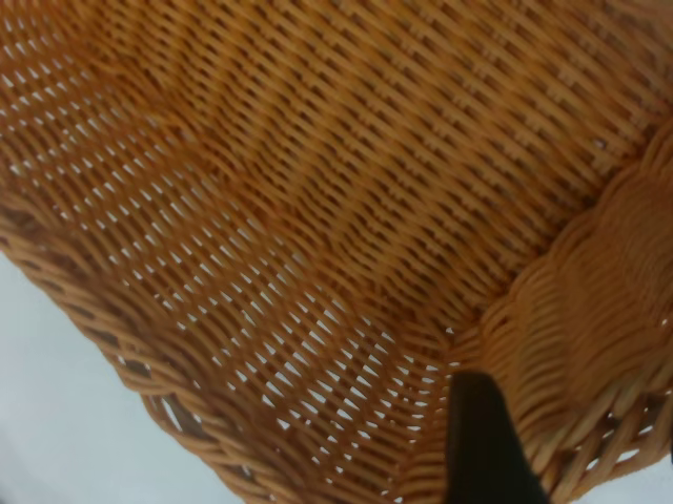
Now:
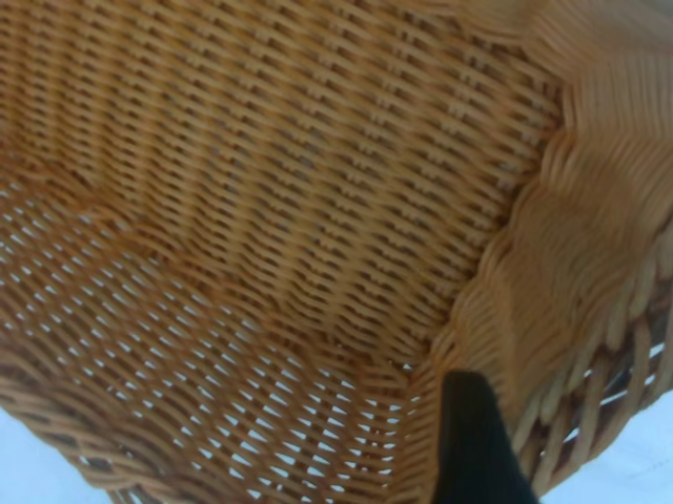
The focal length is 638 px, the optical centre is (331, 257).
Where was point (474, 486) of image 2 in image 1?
on the gripper
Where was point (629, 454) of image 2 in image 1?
out of view
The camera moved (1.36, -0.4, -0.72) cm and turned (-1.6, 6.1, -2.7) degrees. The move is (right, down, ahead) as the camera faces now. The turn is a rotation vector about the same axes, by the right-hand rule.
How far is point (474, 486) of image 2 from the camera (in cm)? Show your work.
Match in image 1: it moves with the camera, so can't triangulate
Depth by eye ≈ 8.7 cm
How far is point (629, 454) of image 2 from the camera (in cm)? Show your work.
Match in image 1: out of view, so can't triangulate
Depth by eye ≈ 22.7 cm
